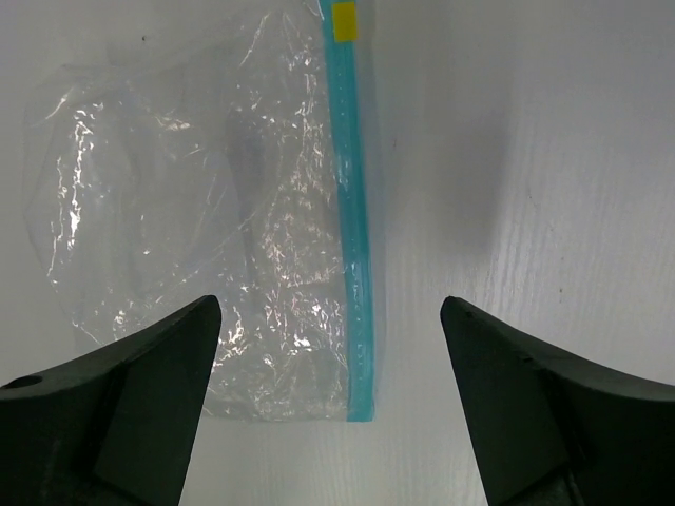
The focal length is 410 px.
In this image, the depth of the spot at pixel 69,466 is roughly 65mm.
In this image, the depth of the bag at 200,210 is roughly 233mm.
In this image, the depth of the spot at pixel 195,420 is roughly 122mm.
